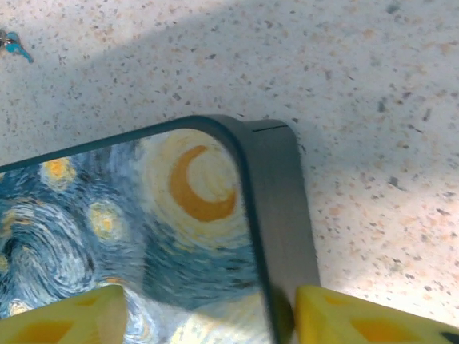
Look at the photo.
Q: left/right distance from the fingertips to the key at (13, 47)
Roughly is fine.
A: Left 139mm
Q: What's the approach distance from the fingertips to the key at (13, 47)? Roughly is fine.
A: 174mm
